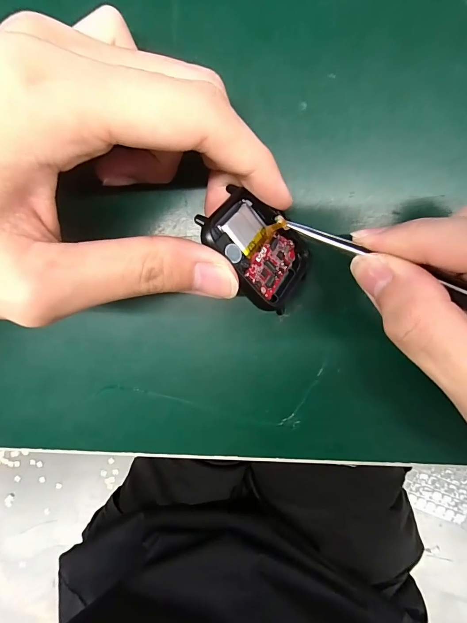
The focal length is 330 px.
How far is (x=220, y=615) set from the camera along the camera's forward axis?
0.250 meters

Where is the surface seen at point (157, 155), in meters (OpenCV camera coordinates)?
(-0.030, -0.062, 0.131)

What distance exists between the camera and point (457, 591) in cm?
98.6

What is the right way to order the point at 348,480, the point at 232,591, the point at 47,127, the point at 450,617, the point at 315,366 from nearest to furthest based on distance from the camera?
the point at 47,127 < the point at 315,366 < the point at 232,591 < the point at 348,480 < the point at 450,617

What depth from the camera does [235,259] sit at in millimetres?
122

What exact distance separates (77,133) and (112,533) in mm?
366

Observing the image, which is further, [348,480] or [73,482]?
[73,482]

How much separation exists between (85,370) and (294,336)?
104 mm

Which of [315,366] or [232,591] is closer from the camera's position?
[315,366]

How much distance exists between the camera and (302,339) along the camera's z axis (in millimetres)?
154

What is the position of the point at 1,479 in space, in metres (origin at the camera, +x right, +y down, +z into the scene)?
(-0.741, 0.535, 1.060)

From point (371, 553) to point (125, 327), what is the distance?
11.24 inches

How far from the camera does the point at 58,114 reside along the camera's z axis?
8.2cm

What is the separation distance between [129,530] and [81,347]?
242 mm

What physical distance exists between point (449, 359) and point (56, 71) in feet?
0.428

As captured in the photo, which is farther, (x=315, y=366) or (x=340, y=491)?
(x=340, y=491)

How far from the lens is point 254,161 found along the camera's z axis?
0.114 meters

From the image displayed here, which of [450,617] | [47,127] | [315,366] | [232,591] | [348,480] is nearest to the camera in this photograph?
[47,127]

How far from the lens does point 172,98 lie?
9.2 cm

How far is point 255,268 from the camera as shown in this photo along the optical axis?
0.130 metres

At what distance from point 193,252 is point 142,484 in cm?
32.8

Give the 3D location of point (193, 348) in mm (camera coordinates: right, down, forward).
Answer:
(-19, 17, 158)

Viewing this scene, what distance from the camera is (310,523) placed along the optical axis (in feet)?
1.000
